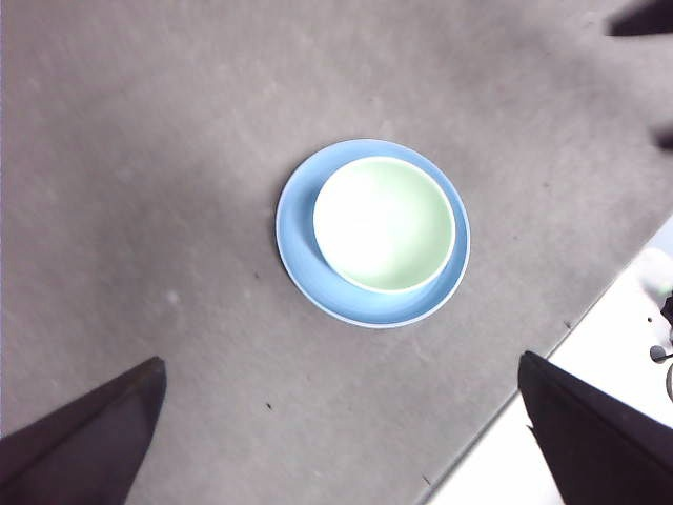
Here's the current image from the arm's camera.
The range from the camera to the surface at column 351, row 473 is 43.2 cm.
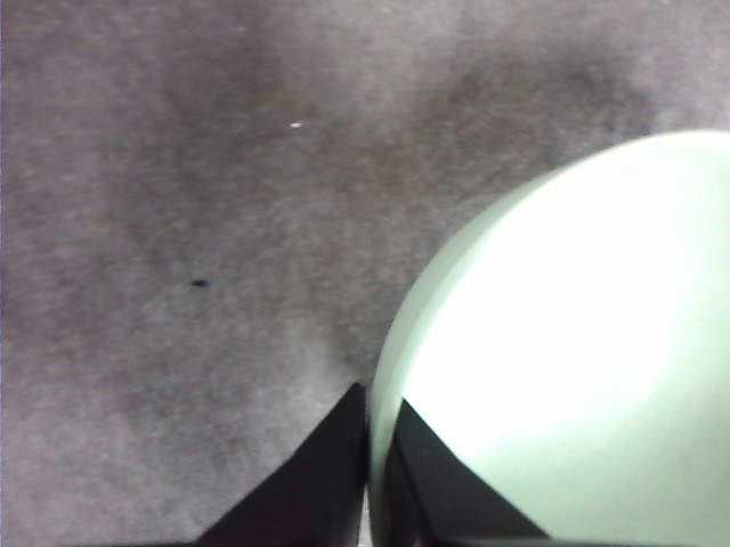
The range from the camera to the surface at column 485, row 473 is 15.9 cm.
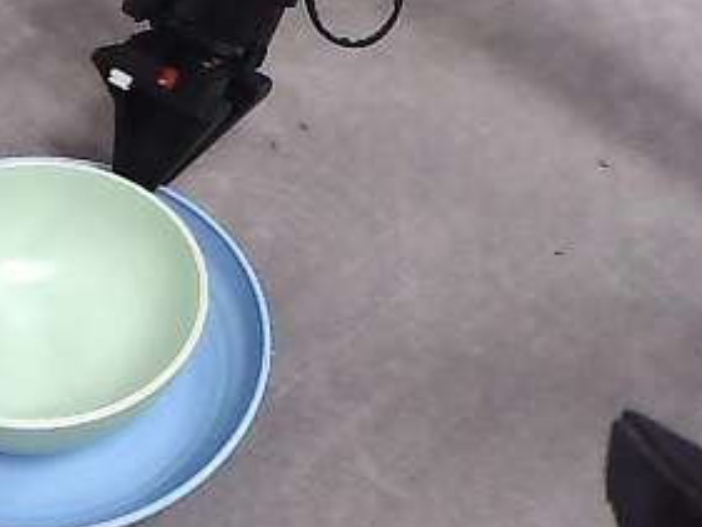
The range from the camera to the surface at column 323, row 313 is 53.5 cm.
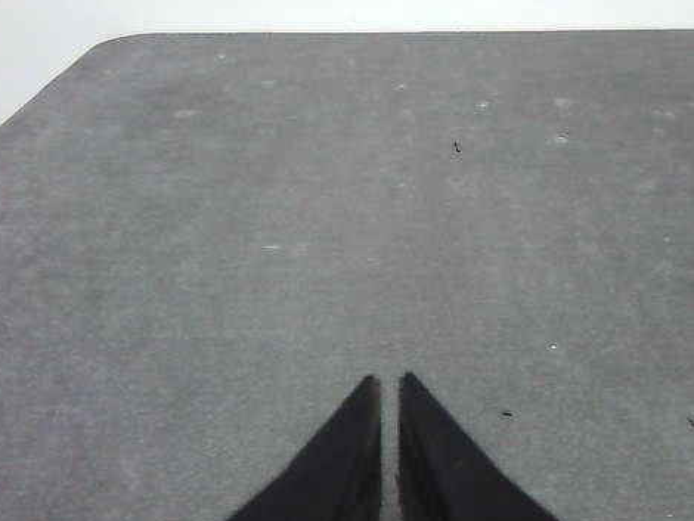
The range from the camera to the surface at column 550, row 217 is 39.2 cm.
